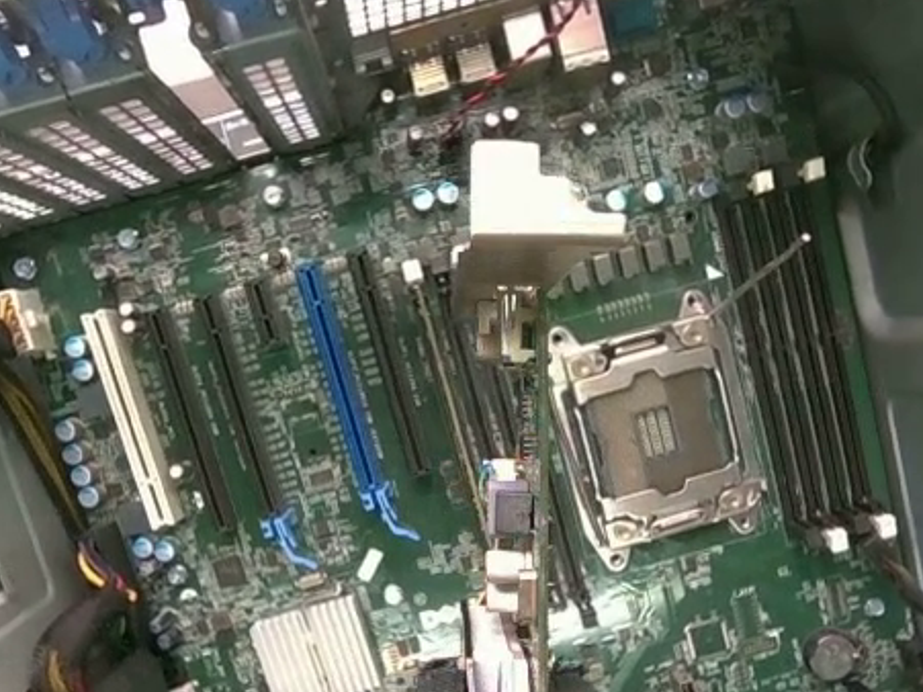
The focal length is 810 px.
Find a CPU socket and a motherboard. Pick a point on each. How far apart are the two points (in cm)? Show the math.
CPU socket: pixel (647, 402), depth ≈ 32.3 cm
Motherboard: pixel (283, 418), depth ≈ 32.1 cm
Offset across the image ≈ 14.6 cm
Depth offset = 32.3 - 32.1 = 0.2 cm
Straight-line distance = √(offset across the image² + depth offset²) = √(14.6² + 0.2²) = 14.6 cm
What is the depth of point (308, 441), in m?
0.322
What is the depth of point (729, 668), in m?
0.343
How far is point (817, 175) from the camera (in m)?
0.299
